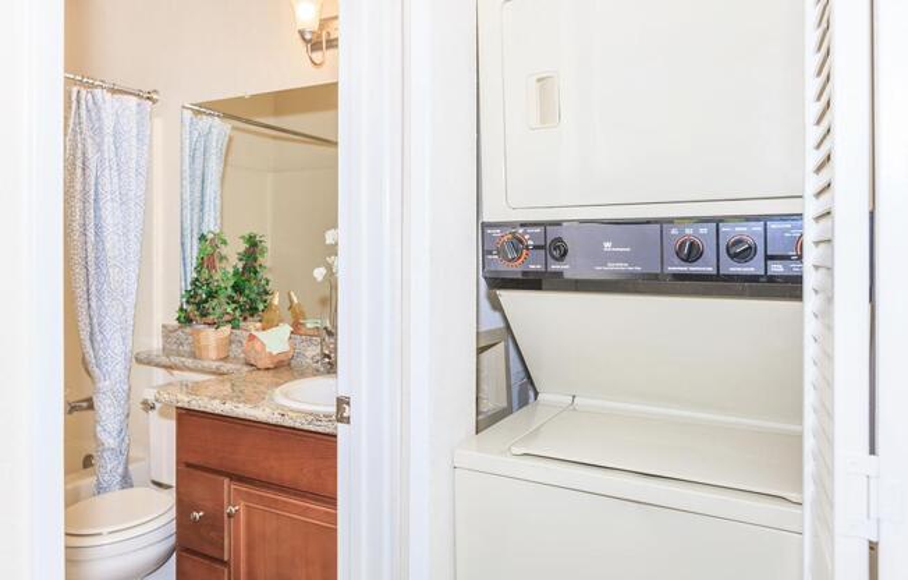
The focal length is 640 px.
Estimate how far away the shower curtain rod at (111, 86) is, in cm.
262.9
